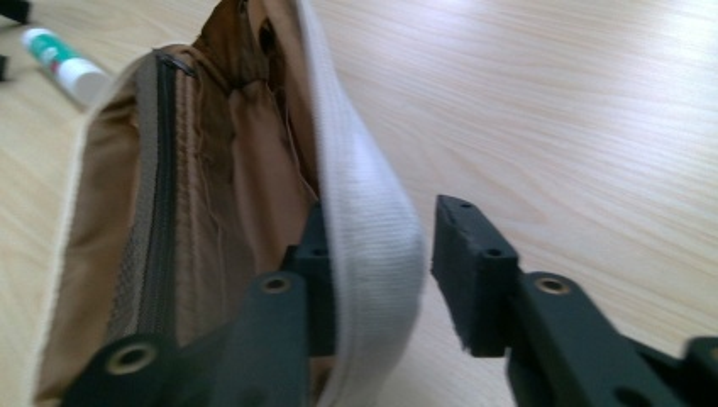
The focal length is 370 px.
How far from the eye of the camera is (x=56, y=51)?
266 mm

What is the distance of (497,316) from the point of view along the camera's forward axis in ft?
0.25

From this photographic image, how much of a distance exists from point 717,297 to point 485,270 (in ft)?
0.55

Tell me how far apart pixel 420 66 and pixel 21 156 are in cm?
27.6

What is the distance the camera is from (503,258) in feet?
0.24

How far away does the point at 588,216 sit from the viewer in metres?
0.19

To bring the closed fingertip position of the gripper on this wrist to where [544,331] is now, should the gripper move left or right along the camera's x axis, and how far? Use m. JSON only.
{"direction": "right", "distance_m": 0.021}

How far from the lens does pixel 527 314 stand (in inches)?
2.59

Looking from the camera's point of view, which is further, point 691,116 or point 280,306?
point 691,116

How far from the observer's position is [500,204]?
200 millimetres

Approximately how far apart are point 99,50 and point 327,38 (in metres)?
0.20

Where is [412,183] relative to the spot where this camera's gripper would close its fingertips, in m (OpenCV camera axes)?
(0.022, -0.017, 0.097)

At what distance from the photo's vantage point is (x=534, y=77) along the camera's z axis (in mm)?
257

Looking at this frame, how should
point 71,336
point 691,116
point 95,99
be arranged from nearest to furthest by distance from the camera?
1. point 71,336
2. point 691,116
3. point 95,99

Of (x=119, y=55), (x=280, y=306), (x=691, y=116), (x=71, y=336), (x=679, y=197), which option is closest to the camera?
(x=280, y=306)

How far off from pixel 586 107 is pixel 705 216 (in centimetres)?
8.9

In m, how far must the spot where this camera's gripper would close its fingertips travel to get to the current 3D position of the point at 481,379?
0.09

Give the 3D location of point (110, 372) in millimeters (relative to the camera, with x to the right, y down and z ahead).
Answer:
(-35, 24, 52)

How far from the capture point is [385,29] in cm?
30.2

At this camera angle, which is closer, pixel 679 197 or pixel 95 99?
pixel 679 197

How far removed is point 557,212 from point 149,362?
0.647ft

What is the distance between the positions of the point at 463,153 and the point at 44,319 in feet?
0.76

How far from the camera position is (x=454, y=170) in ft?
0.70

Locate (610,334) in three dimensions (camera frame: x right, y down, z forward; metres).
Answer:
(0.039, 0.020, 0.057)

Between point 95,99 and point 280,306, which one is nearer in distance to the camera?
point 280,306

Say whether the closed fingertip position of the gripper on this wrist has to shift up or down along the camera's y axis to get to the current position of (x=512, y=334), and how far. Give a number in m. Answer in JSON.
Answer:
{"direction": "down", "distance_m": 0.020}

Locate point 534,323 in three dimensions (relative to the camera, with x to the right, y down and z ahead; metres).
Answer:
(0.030, 0.020, 0.063)
